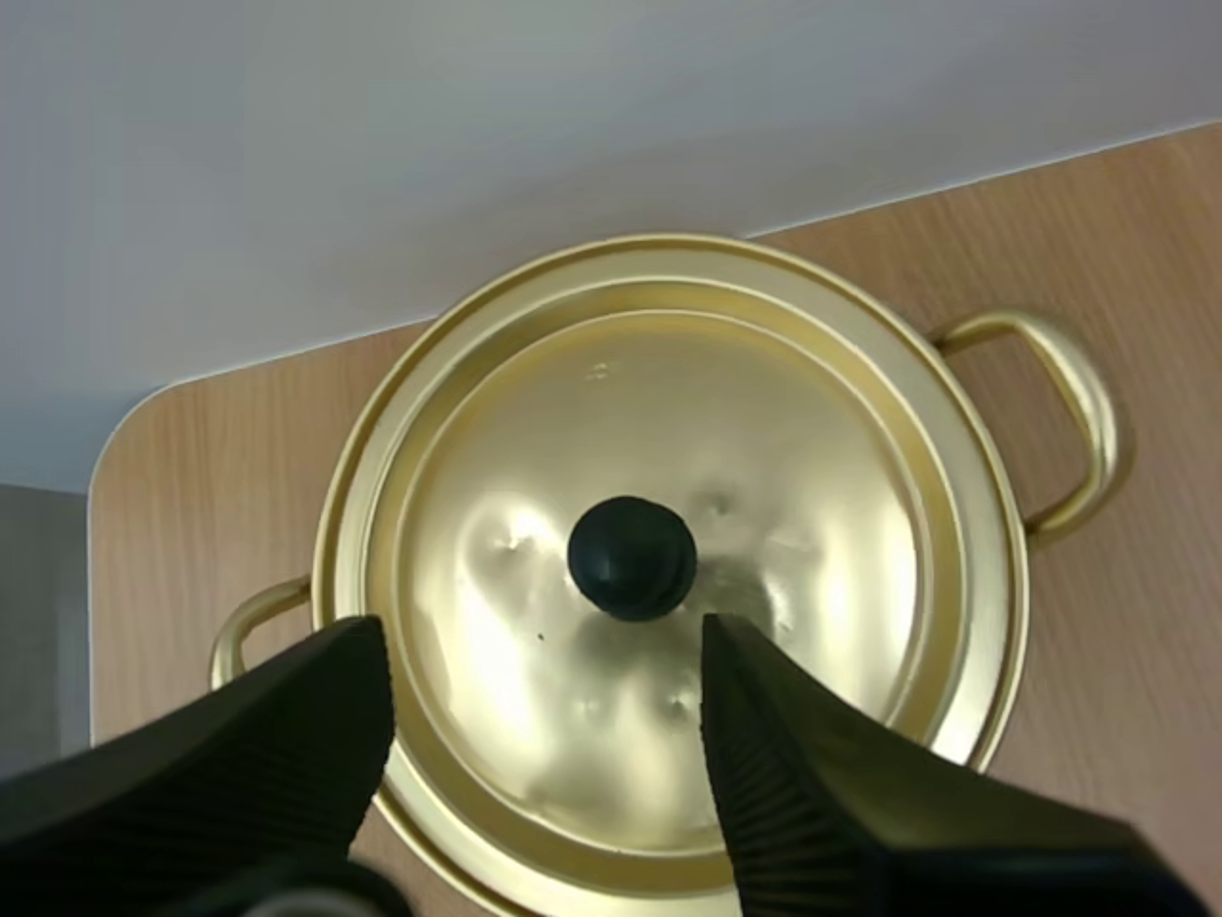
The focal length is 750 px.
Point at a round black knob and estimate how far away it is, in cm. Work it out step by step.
Position in the image: (631, 545)
Endpoints: (574, 529), (690, 587)
Span in pixels = sqrt((690 - 574)^2 + (587 - 529)^2) = 130 px
True span ≈ 2.9 cm
Distance from the camera = focal length * true span / span in pixels = 750 * 2.9 / 130 = 16.7 cm
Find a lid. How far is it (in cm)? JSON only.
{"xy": [659, 430], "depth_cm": 19.0}
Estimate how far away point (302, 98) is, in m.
0.17
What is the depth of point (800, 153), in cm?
22.5
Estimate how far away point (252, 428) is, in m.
0.29
